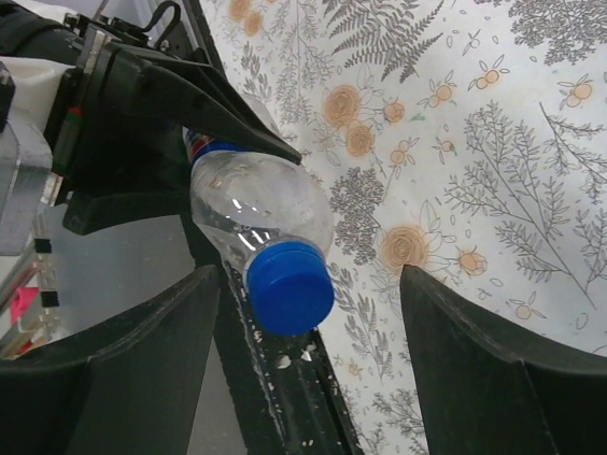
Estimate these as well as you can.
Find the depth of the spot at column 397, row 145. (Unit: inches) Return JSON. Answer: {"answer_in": 13.7}
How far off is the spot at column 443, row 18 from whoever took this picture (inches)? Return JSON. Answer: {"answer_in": 13.0}
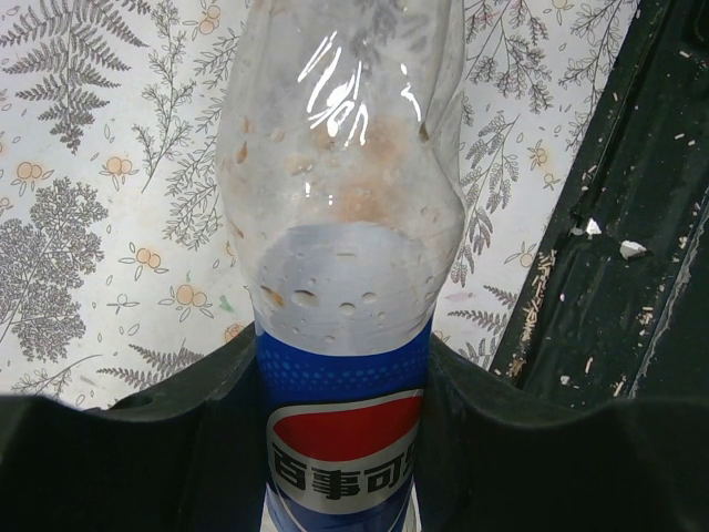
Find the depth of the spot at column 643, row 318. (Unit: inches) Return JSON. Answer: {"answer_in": 10.7}
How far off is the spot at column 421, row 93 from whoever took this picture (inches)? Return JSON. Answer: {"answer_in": 2.7}
